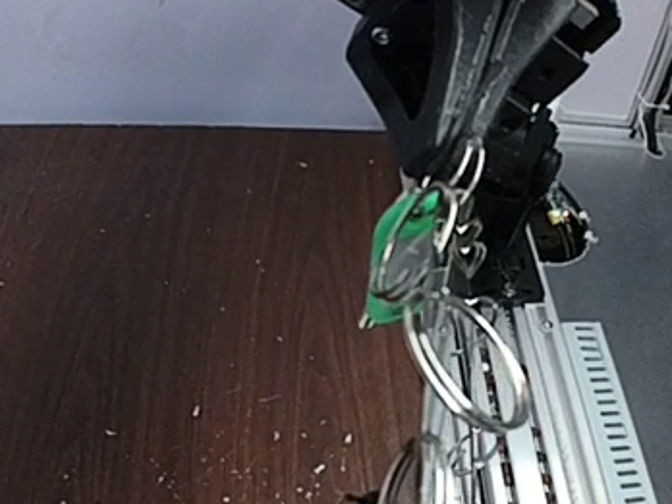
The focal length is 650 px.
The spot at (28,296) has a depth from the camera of 544 mm.
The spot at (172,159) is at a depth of 685 mm.
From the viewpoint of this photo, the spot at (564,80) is 218 mm away.
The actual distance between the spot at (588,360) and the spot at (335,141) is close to 366 mm.
